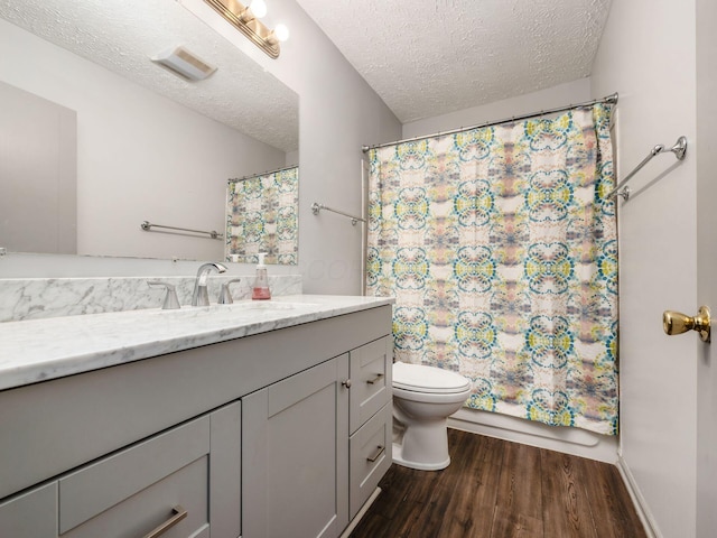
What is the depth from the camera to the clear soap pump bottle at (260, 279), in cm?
141.7
